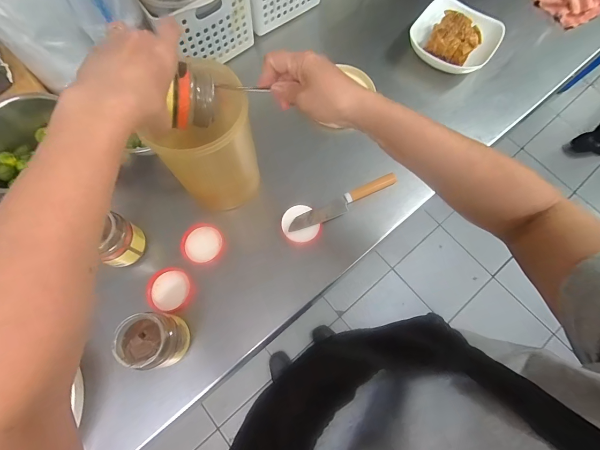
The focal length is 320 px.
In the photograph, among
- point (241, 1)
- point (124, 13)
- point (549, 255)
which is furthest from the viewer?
point (241, 1)

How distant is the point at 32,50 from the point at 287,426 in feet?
1.960

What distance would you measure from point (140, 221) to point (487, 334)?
52.24 inches

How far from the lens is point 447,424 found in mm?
192

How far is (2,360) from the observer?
0.159 meters

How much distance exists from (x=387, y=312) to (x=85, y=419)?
1141mm

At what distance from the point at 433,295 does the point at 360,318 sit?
0.320m

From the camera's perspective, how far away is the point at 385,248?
4.466 ft

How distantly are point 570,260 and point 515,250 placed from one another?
44 millimetres

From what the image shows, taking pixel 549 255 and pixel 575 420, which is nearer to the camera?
pixel 575 420

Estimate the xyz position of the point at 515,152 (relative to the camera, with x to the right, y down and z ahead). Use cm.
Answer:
(104.5, -35.2, 155.0)

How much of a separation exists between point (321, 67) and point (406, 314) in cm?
122.2

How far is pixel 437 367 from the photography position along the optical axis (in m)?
0.229

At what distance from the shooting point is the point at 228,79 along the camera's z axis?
1.212ft

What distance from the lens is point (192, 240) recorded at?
1.593ft

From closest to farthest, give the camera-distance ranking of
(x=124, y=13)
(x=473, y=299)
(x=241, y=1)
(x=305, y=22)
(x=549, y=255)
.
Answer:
1. (x=549, y=255)
2. (x=124, y=13)
3. (x=241, y=1)
4. (x=305, y=22)
5. (x=473, y=299)

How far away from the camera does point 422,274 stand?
4.411 ft

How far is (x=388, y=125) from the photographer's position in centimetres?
30.9

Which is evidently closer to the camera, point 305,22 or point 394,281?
point 305,22

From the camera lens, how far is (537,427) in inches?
6.83

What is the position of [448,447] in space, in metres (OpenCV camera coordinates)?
(0.083, 0.124, 0.178)

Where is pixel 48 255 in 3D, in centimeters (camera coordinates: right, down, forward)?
(-14.4, 1.8, 18.3)
